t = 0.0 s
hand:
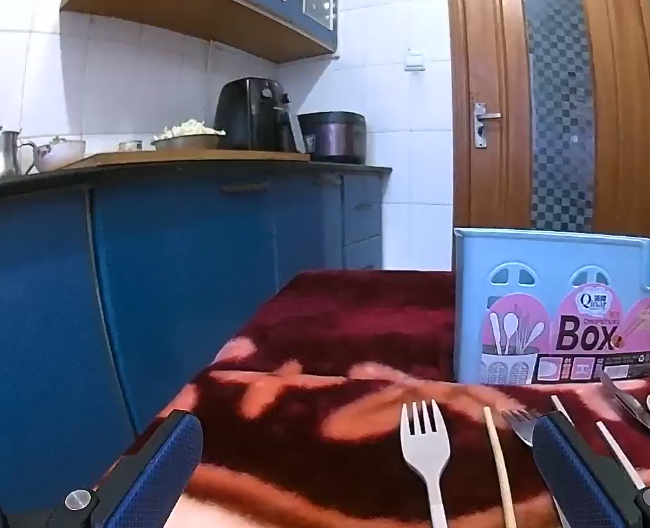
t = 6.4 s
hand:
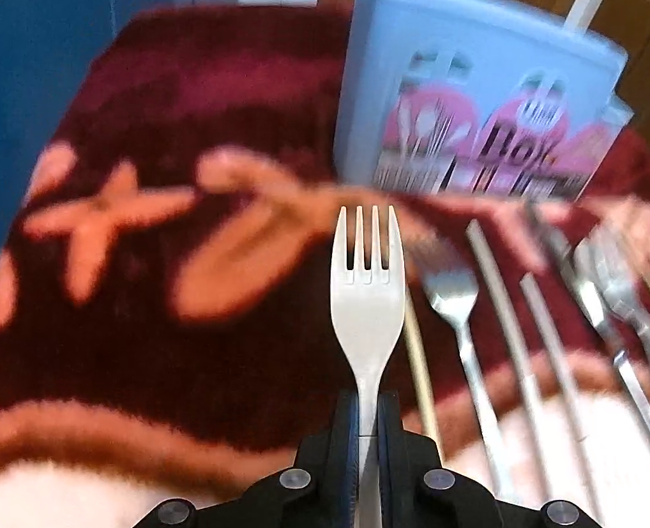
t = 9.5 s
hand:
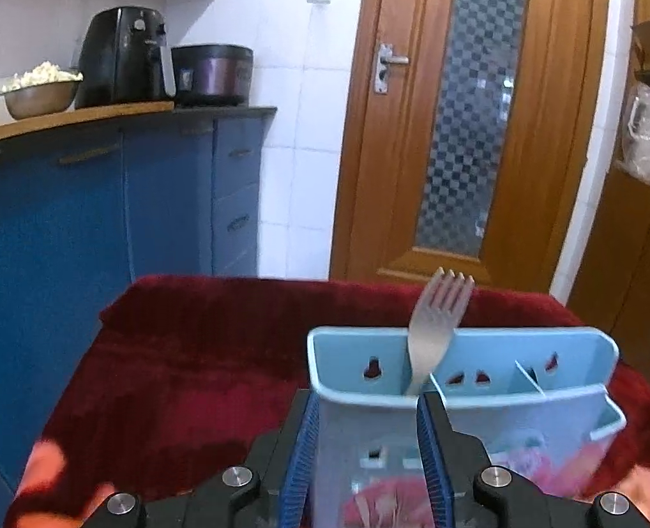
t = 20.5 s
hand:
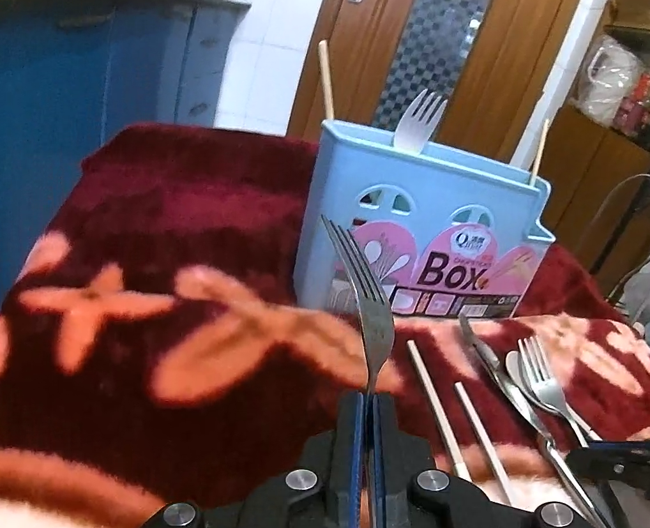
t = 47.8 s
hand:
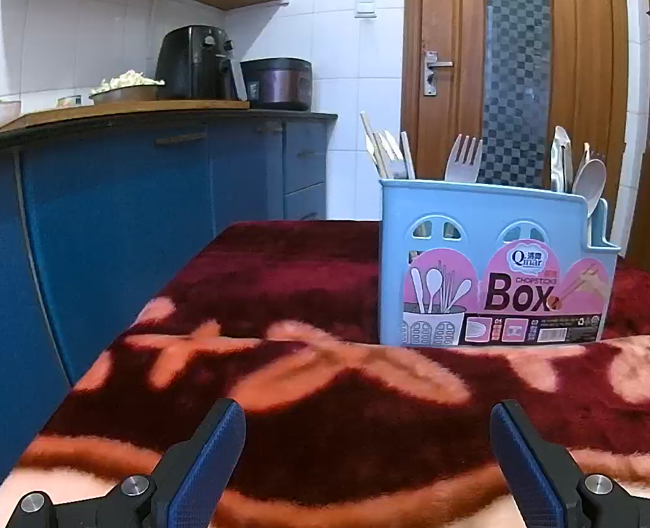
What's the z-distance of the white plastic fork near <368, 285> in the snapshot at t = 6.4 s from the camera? 0.135 m or so.
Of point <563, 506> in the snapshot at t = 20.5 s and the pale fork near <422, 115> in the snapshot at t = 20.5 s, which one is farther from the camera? The pale fork near <422, 115> in the snapshot at t = 20.5 s is further.
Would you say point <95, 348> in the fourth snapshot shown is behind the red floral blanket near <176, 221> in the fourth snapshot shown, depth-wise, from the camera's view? No.
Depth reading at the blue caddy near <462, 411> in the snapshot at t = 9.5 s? Estimated at 0.147 m.
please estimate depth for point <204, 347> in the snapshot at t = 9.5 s I'd estimate 0.340 m.
